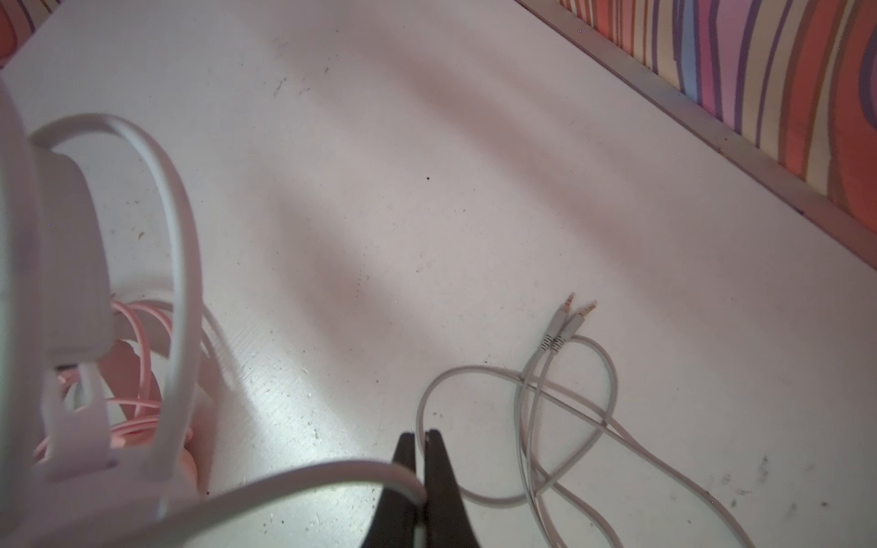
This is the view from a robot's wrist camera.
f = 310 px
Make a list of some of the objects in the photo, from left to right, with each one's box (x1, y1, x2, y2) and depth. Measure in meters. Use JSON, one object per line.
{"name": "pink cable", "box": [111, 300, 152, 418], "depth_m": 0.234}
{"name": "gray audio cable", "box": [415, 295, 755, 548], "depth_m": 0.238}

